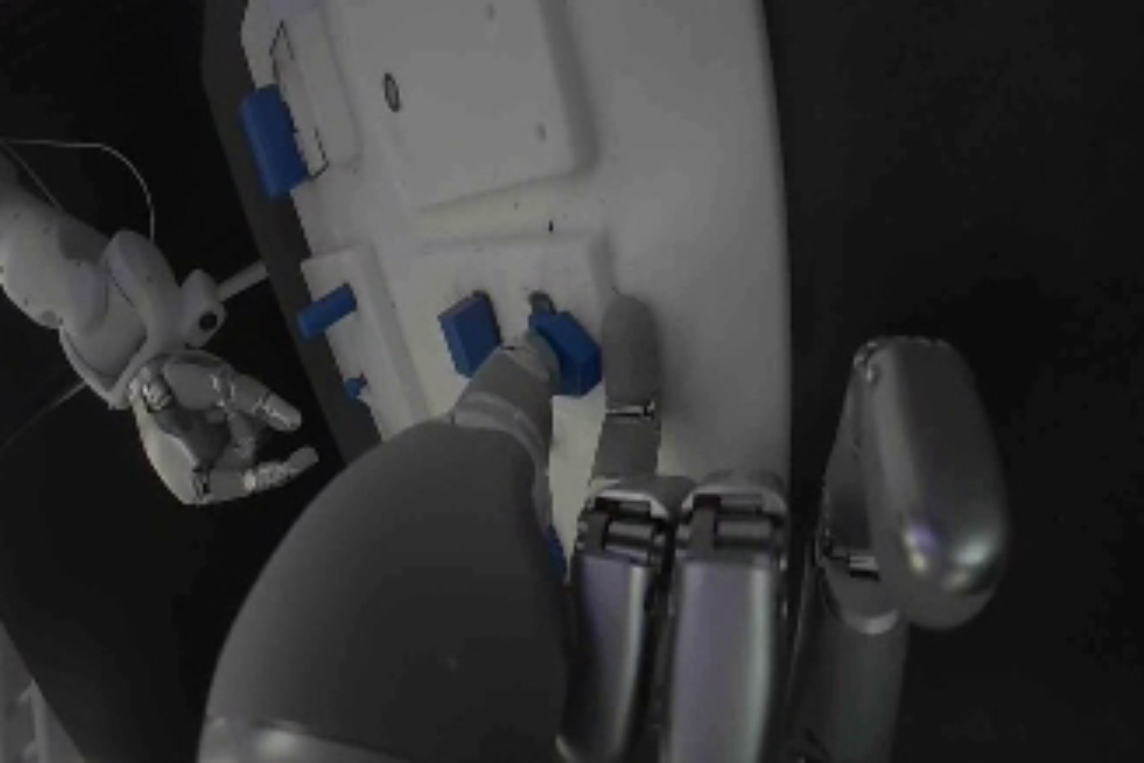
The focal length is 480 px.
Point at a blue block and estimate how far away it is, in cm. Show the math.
Location: (267, 120)
Opposite edges: (258, 92), (288, 189)
Apparent size = √((288 − 258)² + (189 − 92)²) = 102 px
Actual size ≈ 5.9 cm
Distance = focal length × actual size / apparent size = 480 × 5.9 / 102 = 27.8 cm
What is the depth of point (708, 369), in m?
0.124
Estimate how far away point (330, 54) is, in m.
0.202
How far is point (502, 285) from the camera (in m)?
0.166
